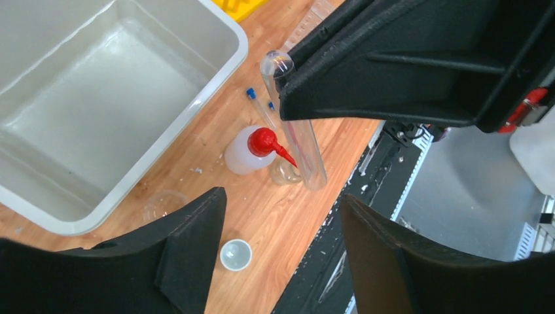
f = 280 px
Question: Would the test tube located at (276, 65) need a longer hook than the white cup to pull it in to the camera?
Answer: No.

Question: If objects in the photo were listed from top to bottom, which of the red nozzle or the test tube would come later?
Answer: The red nozzle.

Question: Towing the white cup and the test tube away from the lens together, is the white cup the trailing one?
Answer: No.

